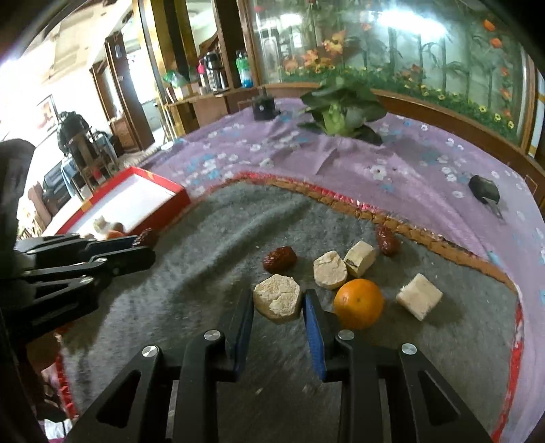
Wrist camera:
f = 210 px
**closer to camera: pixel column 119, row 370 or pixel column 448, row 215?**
pixel column 119, row 370

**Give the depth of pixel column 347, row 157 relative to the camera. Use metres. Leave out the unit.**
0.281

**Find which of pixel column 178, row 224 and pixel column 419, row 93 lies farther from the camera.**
pixel column 419, row 93

